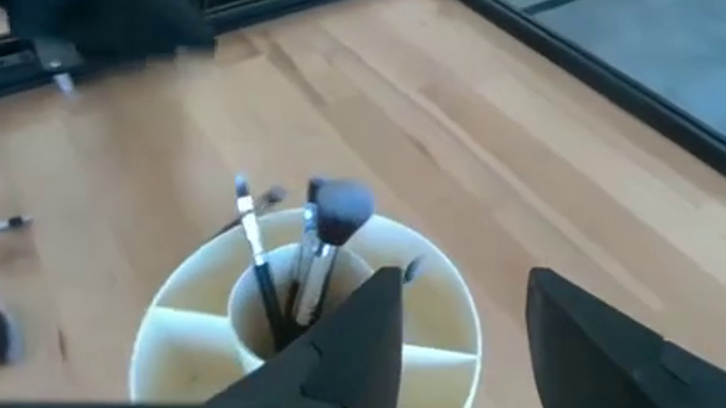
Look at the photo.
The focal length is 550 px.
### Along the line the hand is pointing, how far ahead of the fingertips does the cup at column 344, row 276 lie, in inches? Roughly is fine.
5 inches

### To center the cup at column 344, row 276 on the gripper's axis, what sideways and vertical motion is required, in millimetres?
Left 40 millimetres / down 55 millimetres

